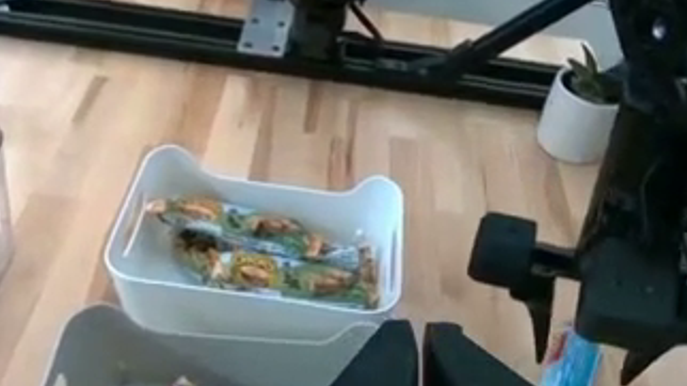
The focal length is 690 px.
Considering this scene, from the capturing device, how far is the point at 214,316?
44.5 cm

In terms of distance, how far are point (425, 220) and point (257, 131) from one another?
19.0cm

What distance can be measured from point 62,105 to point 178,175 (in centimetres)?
21.4

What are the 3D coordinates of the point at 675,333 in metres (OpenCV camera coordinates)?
(0.179, 0.076, 0.365)

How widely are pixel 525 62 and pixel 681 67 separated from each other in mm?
485

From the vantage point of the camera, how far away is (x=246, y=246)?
519 millimetres

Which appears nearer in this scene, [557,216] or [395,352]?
[395,352]

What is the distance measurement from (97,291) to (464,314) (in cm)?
28.5

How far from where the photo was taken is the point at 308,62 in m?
0.760

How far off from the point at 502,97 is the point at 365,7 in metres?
0.223

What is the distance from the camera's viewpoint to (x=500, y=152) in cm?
71.4

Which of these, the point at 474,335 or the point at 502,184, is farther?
the point at 502,184

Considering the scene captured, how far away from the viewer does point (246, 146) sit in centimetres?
66.7

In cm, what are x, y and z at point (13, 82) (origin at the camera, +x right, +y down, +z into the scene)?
(-32.5, -10.9, 69.1)

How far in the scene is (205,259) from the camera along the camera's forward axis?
517 mm

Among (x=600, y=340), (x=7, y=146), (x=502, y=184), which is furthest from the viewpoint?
(x=502, y=184)

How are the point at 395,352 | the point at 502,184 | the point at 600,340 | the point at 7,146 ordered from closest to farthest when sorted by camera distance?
the point at 395,352 < the point at 600,340 < the point at 7,146 < the point at 502,184

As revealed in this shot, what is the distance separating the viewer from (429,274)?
57.7 centimetres

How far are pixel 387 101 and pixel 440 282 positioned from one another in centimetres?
25.3

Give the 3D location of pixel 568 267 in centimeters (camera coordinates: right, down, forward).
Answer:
(14.6, 4.9, 44.2)

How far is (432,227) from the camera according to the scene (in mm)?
620

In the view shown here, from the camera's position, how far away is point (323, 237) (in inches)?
22.19
